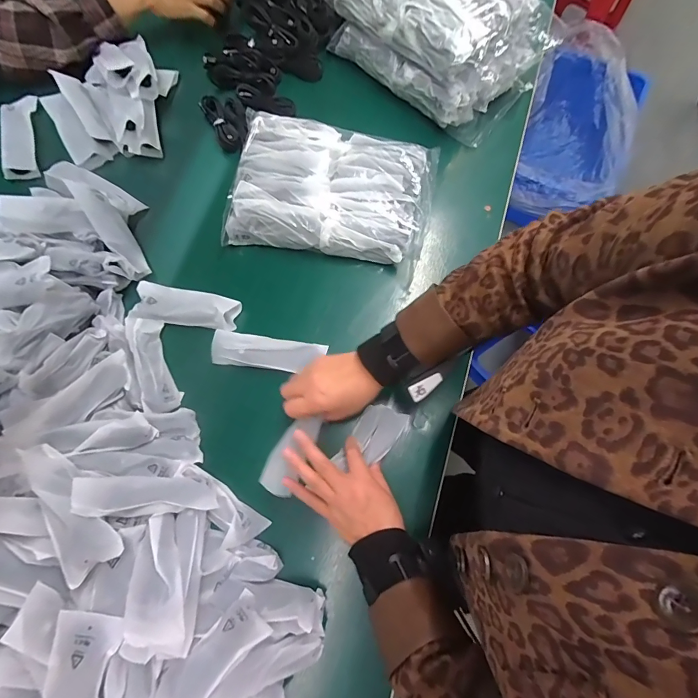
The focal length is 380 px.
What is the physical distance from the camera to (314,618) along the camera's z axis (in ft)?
1.399

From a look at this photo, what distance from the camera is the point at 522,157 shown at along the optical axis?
1504 millimetres

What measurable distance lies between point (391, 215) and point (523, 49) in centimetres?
35.3

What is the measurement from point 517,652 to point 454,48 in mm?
679

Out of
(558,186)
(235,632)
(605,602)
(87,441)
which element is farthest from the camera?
(558,186)

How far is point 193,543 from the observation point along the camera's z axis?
17.33 inches

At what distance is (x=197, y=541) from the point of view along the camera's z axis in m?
0.444

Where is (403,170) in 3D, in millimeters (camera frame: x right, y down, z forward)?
(82, -270, 579)

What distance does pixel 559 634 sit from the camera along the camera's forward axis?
0.191 meters

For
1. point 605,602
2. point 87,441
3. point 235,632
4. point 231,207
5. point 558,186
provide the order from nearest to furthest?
point 605,602 → point 235,632 → point 87,441 → point 231,207 → point 558,186

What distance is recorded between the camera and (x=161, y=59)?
0.708 m

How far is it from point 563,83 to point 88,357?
68.70 inches

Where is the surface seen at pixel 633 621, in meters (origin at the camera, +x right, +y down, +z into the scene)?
(0.119, 0.114, 0.160)

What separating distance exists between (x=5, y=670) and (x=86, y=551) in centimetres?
12.6

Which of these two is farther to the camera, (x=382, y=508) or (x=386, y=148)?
(x=386, y=148)

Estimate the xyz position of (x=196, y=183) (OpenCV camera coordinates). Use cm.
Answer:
(-25.5, -27.6, 63.9)

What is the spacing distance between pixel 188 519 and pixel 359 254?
42.1cm

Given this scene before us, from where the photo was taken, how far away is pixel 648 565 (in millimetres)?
167

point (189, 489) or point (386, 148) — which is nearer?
point (189, 489)

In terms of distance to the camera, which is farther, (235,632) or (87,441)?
(87,441)

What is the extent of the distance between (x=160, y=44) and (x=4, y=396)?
668 mm

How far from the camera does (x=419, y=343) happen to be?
16.12 inches

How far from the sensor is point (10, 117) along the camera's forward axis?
62.9 centimetres
